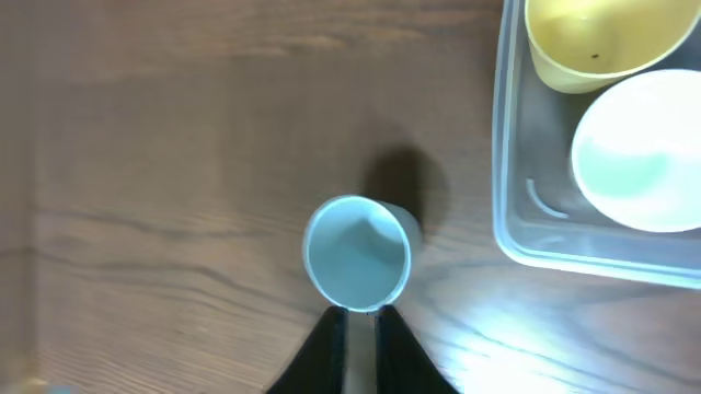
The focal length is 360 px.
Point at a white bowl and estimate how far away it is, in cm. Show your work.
Position in the image: (642, 148)
Endpoints: (635, 76), (635, 228)
Span in the image = 228 - 76 = 152 px
Actual span ~ 7.4 cm
Depth = focal length * actual span / span in the image = 360 * 7.4 / 152 = 17.5 cm
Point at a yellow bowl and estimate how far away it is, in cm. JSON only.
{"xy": [597, 44], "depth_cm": 24.5}
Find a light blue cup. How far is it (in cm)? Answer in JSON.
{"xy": [358, 254], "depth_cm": 30.5}
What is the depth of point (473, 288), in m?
0.291
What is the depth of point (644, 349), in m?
0.247
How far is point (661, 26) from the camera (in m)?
0.182
